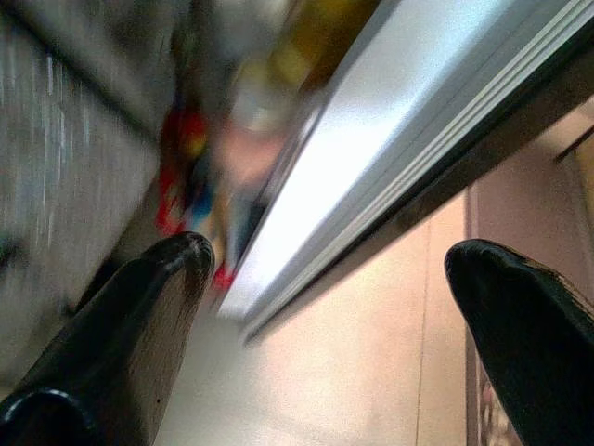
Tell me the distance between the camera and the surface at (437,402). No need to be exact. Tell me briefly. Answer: Depth: 79 centimeters.
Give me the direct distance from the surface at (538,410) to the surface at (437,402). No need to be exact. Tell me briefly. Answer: 85 centimeters or so.
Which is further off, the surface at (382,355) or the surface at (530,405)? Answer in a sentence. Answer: It would be the surface at (382,355).
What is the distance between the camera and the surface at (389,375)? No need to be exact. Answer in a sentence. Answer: It's about 79 centimeters away.
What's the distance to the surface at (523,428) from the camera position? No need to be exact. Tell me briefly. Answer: Roughly 7 centimeters from the viewpoint.
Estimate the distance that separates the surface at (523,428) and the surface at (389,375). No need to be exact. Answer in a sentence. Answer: That's roughly 79 centimeters.
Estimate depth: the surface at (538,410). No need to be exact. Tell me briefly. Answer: Roughly 7 centimeters from the viewpoint.
